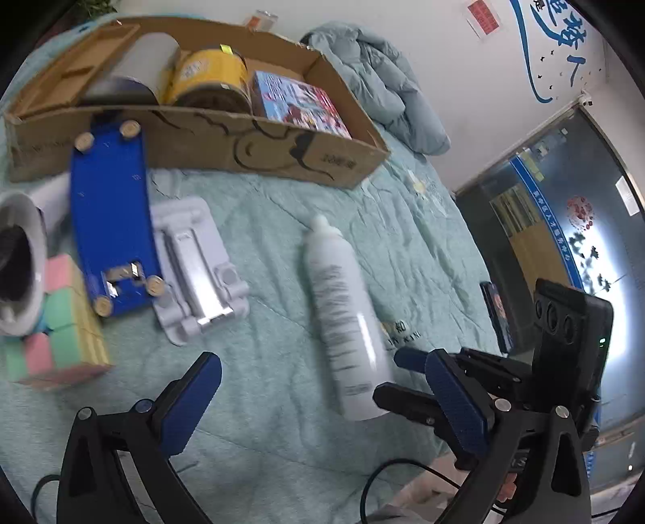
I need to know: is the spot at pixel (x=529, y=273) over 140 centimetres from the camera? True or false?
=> True
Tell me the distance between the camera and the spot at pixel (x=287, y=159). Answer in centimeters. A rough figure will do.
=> 25 centimetres or so.
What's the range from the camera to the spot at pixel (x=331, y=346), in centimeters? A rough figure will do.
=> About 20 centimetres from the camera.
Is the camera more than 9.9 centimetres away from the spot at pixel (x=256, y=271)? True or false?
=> True
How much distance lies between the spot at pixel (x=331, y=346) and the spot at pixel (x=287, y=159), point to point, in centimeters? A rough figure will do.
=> Estimated: 20 centimetres.
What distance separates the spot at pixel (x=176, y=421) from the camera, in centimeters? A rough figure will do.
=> 6 centimetres.
